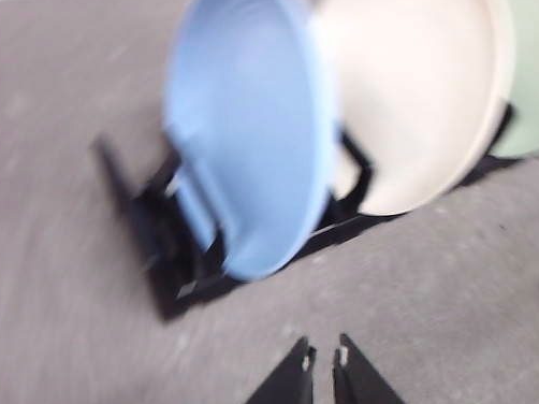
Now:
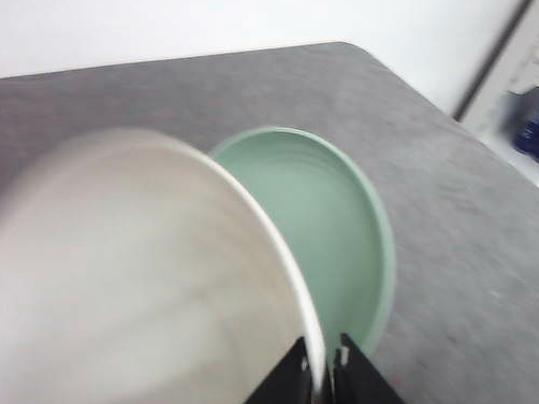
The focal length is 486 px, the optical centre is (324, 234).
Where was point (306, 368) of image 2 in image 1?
on the gripper
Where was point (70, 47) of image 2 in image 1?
out of view
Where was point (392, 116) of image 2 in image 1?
out of view
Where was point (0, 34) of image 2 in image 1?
out of view
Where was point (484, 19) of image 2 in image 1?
out of view
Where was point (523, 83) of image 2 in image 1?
out of view
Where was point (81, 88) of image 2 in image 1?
out of view
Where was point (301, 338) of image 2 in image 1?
on the gripper
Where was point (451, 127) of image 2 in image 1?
out of view
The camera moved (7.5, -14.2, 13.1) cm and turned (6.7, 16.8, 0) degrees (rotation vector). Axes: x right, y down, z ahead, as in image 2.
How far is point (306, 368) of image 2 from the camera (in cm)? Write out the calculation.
Same point in image 1: it moves with the camera, so can't triangulate
Depth by eye ≈ 10.8 cm
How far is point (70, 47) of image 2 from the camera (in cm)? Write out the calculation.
Same point in image 1: out of view, so can't triangulate
Depth by eye ≈ 57.7 cm
